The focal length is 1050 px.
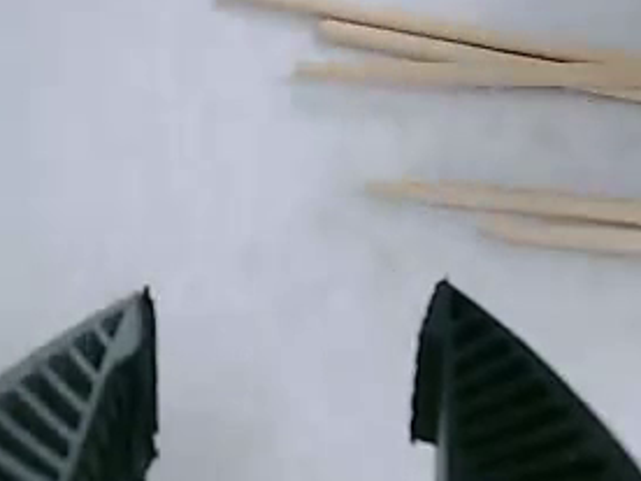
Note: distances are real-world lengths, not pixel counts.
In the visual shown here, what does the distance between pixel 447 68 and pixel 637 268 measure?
0.221ft

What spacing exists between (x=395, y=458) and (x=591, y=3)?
11.8 centimetres

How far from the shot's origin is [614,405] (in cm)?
23.0

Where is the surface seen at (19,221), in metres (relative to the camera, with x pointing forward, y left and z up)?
(0.304, 0.089, 0.005)

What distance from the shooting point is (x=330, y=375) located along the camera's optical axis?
254 mm

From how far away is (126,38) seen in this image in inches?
12.27

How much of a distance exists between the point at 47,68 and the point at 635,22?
0.173m

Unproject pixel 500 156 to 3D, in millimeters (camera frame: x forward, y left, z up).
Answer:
(255, -43, 20)

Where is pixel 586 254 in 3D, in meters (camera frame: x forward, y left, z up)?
(0.241, -0.058, -0.003)

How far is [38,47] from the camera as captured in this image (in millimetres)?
324

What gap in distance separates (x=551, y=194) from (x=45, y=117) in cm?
15.4

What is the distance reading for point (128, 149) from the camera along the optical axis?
298mm

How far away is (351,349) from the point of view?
0.254m

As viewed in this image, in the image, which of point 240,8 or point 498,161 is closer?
point 498,161

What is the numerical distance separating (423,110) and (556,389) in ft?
0.527

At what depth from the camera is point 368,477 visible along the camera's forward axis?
24.3 cm

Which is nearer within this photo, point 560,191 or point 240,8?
point 560,191

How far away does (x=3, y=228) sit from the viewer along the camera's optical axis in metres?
0.305

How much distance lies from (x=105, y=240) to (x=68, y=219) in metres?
0.015

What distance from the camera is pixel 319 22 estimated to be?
0.287 m
